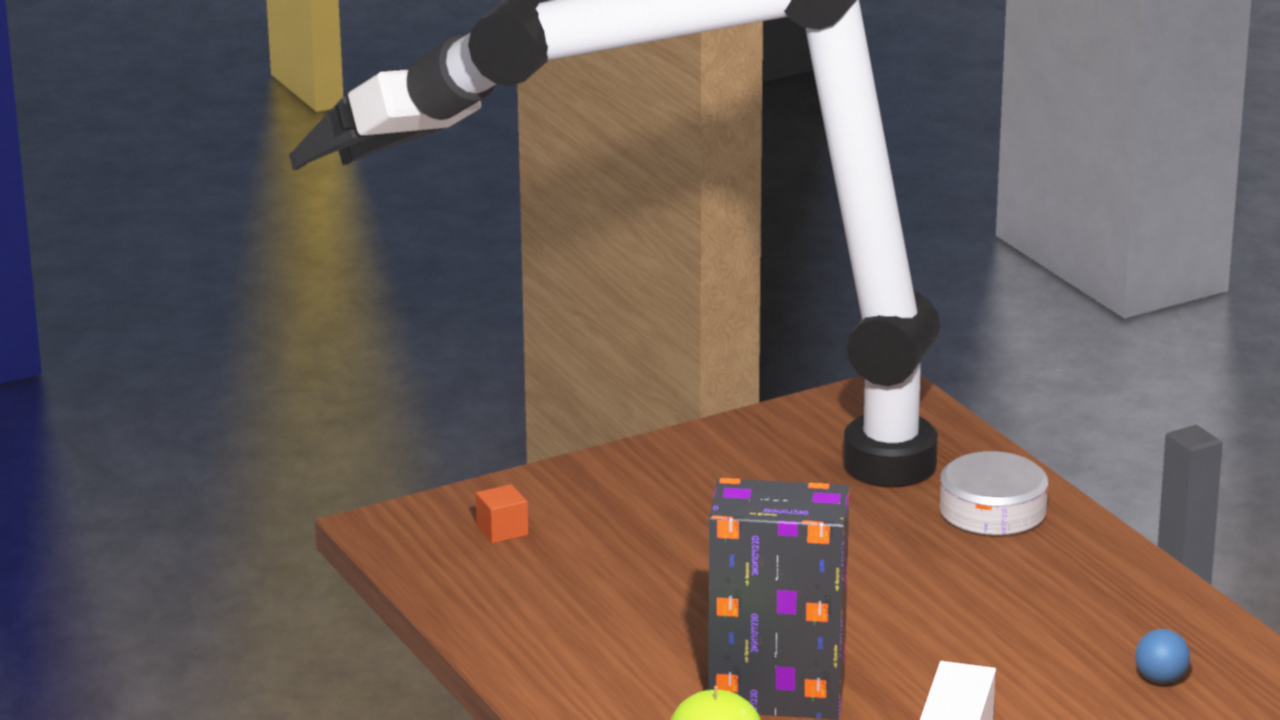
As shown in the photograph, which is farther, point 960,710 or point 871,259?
point 871,259

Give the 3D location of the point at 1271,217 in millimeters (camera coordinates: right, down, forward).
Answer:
(958, -216, 5099)

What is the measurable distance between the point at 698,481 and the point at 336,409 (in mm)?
1883

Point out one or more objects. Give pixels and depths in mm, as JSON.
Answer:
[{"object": "box", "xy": [779, 595], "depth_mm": 2374}, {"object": "block", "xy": [502, 513], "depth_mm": 2637}]

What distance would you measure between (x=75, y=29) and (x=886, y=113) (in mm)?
1439

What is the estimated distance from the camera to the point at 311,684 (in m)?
3.939

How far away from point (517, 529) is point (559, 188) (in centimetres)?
138.8

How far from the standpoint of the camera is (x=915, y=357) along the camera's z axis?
2662mm

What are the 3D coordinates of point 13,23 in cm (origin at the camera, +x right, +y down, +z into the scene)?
(-109.3, -58.7, 586.5)

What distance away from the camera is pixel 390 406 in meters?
4.566

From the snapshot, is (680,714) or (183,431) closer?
(680,714)

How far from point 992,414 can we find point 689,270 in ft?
2.999

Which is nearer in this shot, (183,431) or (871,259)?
(871,259)

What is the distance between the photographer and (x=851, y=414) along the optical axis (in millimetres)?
2836

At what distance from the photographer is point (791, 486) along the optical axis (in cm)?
239.3

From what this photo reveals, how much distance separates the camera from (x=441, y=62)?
8.663 ft

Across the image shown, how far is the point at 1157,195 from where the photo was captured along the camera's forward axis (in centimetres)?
472.2

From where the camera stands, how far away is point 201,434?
177.07 inches
